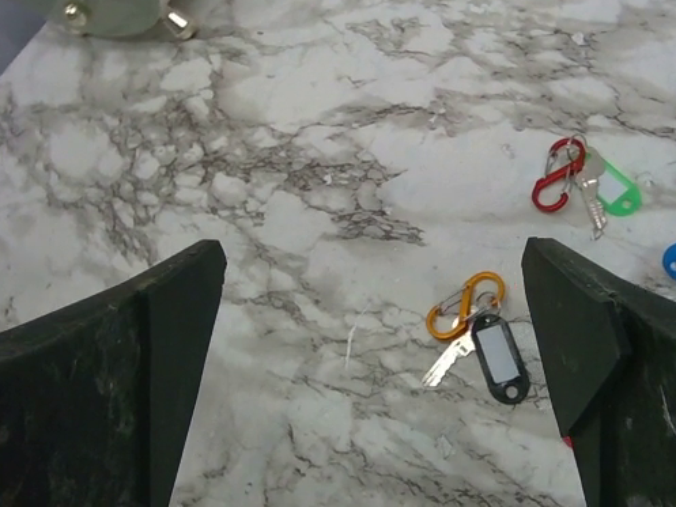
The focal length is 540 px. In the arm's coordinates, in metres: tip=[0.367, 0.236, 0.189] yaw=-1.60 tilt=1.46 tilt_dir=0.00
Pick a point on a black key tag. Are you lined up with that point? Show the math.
Black key tag: at (508, 381)
Going straight down, the gripper lands at: (475, 383)
Offset right in the picture ≈ 0.018 m
Offset up in the picture ≈ 0.000 m
Picture right, in the arm's axes = (cos(yaw), sin(yaw)) = (cos(-1.60), sin(-1.60)) = (-0.029, -1.000)
Picture up, in the arm's axes = (-sin(yaw), cos(yaw)) = (1.000, -0.029)
Move = offset right × picture right + offset up × picture up = 0.018 × (-0.029, -1.000) + 0.000 × (1.000, -0.029) = (-0.001, -0.018) m
Target = tip + move = (0.367, 0.236) + (-0.001, -0.018) = (0.366, 0.218) m
Distance to move = √((-0.001)² + (-0.018)²) = 0.018 m
Lined up (within 0.02 m)? 0.018 < 0.02, so yes
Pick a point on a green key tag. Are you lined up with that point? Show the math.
Green key tag: at (619, 195)
Going straight down, the gripper lands at: (475, 383)
Offset right in the picture ≈ 0.096 m
Offset up in the picture ≈ 0.097 m
Picture right, in the arm's axes = (cos(yaw), sin(yaw)) = (cos(-1.60), sin(-1.60)) = (-0.029, -1.000)
Picture up, in the arm's axes = (-sin(yaw), cos(yaw)) = (1.000, -0.029)
Move = offset right × picture right + offset up × picture up = 0.096 × (-0.029, -1.000) + 0.097 × (1.000, -0.029) = (0.094, -0.099) m
Target = tip + move = (0.367, 0.236) + (0.094, -0.099) = (0.461, 0.137) m
Distance to move = √(0.094² + (-0.099)²) = 0.137 m
Lined up (within 0.02 m)? 0.137 ≥ 0.02, so no
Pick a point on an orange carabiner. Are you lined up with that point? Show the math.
Orange carabiner: at (463, 296)
Going straight down, the gripper lands at: (475, 383)
Offset right in the picture ≈ -0.001 m
Offset up in the picture ≈ 0.048 m
Picture right, in the arm's axes = (cos(yaw), sin(yaw)) = (cos(-1.60), sin(-1.60)) = (-0.029, -1.000)
Picture up, in the arm's axes = (-sin(yaw), cos(yaw)) = (1.000, -0.029)
Move = offset right × picture right + offset up × picture up = -0.001 × (-0.029, -1.000) + 0.048 × (1.000, -0.029) = (0.048, 0.000) m
Target = tip + move = (0.367, 0.236) + (0.048, 0.000) = (0.415, 0.236) m
Distance to move = √(0.048² + 0.000²) = 0.048 m
Lined up (within 0.02 m)? 0.048 ≥ 0.02, so no
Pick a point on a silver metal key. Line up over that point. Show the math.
Silver metal key: at (595, 166)
Going straight down, the gripper lands at: (475, 383)
Offset right in the picture ≈ 0.087 m
Offset up in the picture ≈ 0.118 m
Picture right, in the arm's axes = (cos(yaw), sin(yaw)) = (cos(-1.60), sin(-1.60)) = (-0.029, -1.000)
Picture up, in the arm's axes = (-sin(yaw), cos(yaw)) = (1.000, -0.029)
Move = offset right × picture right + offset up × picture up = 0.087 × (-0.029, -1.000) + 0.118 × (1.000, -0.029) = (0.115, -0.090) m
Target = tip + move = (0.367, 0.236) + (0.115, -0.090) = (0.482, 0.146) m
Distance to move = √(0.115² + (-0.090)²) = 0.146 m
Already lined up (within 0.02 m)? 0.146 ≥ 0.02, so no
